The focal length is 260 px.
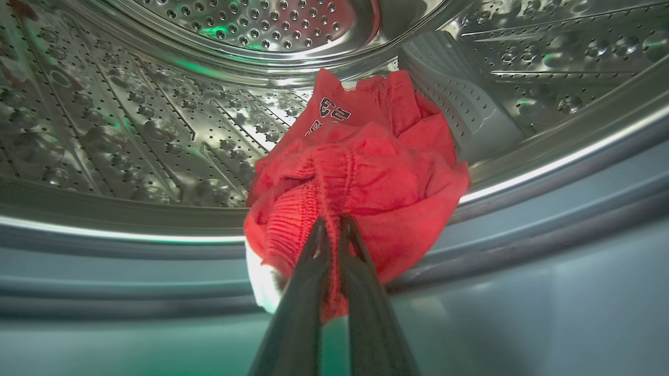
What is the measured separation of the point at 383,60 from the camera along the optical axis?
0.956 ft

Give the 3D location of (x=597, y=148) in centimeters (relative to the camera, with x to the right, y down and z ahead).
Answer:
(11.0, -1.4, 10.1)

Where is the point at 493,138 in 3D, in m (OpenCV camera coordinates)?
(0.105, -0.028, 0.164)

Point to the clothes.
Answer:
[376, 167]

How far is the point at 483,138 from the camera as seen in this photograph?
168mm

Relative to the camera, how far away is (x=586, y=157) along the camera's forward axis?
10.3 cm

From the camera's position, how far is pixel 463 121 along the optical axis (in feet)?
0.59

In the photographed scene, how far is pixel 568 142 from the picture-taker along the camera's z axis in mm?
110

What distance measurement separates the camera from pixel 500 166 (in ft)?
0.41

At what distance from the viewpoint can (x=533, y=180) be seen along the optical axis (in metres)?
0.11

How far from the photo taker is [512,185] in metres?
0.12
